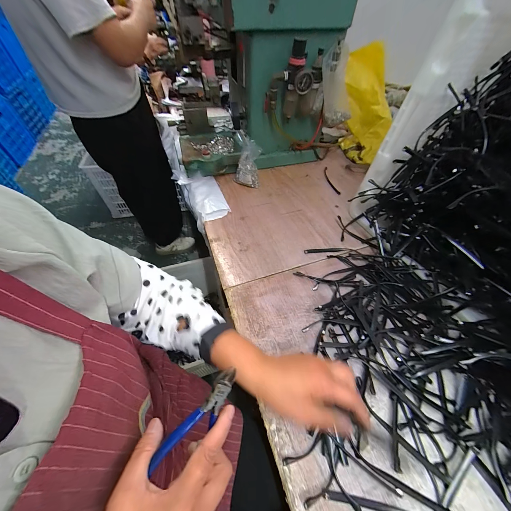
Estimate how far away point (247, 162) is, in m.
0.587
